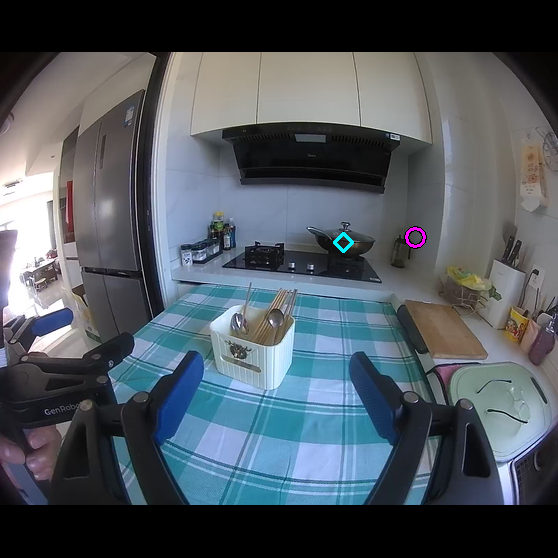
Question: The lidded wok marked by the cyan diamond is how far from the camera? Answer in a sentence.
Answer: The picture puts the lidded wok marked by the cyan diamond at a depth of 0.927 m.

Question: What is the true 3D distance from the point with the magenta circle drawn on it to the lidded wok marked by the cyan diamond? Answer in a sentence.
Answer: The actual distance between the point with the magenta circle drawn on it and the lidded wok marked by the cyan diamond is close to 0.495 m.

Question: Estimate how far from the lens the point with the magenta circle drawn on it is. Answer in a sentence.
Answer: The point with the magenta circle drawn on it sits 0.999 m from the camera.

